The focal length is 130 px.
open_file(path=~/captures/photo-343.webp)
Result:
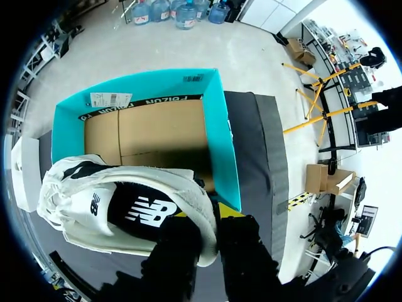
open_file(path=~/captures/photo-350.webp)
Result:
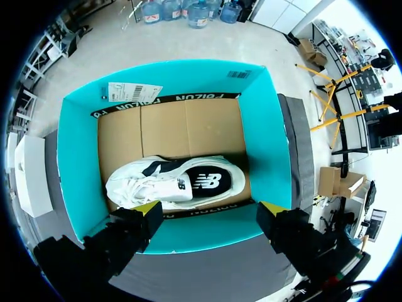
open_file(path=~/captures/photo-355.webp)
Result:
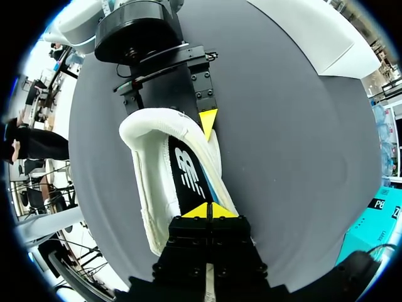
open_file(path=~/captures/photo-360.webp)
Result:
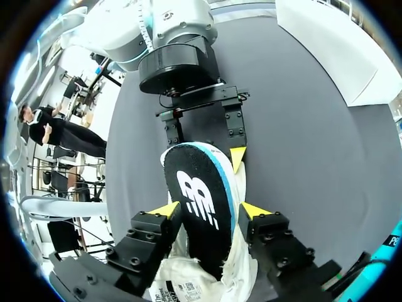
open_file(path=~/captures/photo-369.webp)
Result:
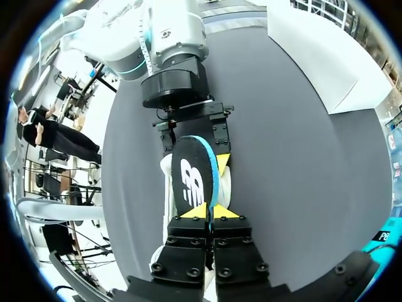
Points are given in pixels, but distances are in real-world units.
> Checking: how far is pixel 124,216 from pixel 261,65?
53.8 centimeters
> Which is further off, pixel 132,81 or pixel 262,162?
pixel 132,81
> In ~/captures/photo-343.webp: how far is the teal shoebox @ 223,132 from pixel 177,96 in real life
17.6 centimeters
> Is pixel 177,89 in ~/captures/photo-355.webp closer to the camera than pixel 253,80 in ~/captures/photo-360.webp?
yes
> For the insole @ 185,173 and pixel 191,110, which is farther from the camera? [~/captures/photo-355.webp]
pixel 191,110
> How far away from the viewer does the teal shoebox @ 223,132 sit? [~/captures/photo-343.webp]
24.8 centimeters
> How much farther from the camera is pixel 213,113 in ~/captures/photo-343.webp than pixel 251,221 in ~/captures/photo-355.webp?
10.9 centimeters
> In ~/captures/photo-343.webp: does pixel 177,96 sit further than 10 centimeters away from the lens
yes
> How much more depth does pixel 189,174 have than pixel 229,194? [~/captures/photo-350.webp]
3.4 centimeters
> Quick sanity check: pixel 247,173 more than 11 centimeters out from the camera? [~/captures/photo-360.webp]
yes
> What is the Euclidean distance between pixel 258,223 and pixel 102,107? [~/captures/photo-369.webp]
299.3 centimeters
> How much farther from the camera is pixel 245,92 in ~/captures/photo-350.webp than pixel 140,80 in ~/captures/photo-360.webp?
18.6 centimeters
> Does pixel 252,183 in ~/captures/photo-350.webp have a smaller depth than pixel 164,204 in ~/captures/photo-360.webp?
no
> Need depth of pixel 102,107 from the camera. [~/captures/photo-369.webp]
186.5 centimeters
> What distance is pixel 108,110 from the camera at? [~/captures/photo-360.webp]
192.3 centimeters
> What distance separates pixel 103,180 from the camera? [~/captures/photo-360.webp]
143.6 centimeters
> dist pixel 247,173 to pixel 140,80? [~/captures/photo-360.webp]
18.4 centimeters
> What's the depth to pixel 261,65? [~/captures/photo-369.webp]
27.3 centimeters
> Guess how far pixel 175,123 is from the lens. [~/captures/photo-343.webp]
34.7 centimeters
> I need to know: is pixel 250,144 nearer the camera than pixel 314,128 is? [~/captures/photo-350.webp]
yes
